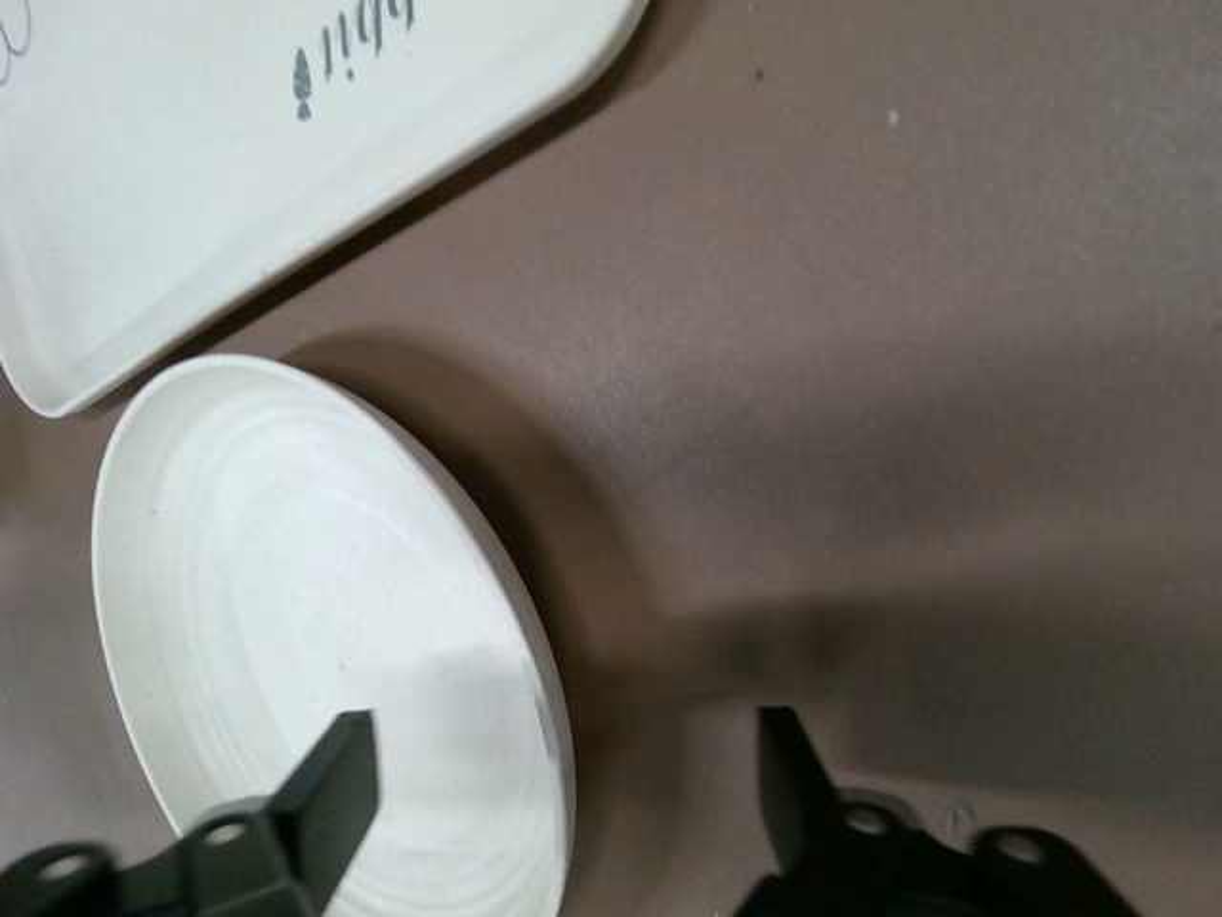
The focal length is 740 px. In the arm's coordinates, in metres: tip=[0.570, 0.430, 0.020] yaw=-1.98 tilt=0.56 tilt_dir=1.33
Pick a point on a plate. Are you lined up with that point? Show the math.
Plate: at (289, 595)
Going straight down, the gripper lands at: (615, 689)
Error right in the image: about -0.115 m
Error up in the image: about 0.004 m
Image right, in the arm's axes = (cos(yaw), sin(yaw)) = (cos(-1.98), sin(-1.98)) = (-0.398, -0.917)
Image up, in the arm's axes = (-sin(yaw), cos(yaw)) = (0.917, -0.398)
Move = error right * image right + error up * image up = -0.115 * (-0.398, -0.917) + 0.004 * (0.917, -0.398) = (0.049, 0.104) m
Target = tip + move = (0.570, 0.430) + (0.049, 0.104) = (0.619, 0.534) m
Length of the move = sqrt(0.049^2 + 0.104^2) = 0.115 m
Lined up (within 0.02 m)? 0.115 >= 0.02, so no
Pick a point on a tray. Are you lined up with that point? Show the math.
Tray: at (251, 155)
Going straight down, the gripper lands at: (615, 689)
Error right in the image: about -0.115 m
Error up in the image: about 0.135 m
Image right, in the arm's axes = (cos(yaw), sin(yaw)) = (cos(-1.98), sin(-1.98)) = (-0.398, -0.917)
Image up, in the arm's axes = (-sin(yaw), cos(yaw)) = (0.917, -0.398)
Move = error right * image right + error up * image up = -0.115 * (-0.398, -0.917) + 0.135 * (0.917, -0.398) = (0.170, 0.052) m
Target = tip + move = (0.570, 0.430) + (0.170, 0.052) = (0.740, 0.482) m
Length of the move = sqrt(0.170^2 + 0.052^2) = 0.178 m
Lined up (within 0.02 m)? 0.178 >= 0.02, so no
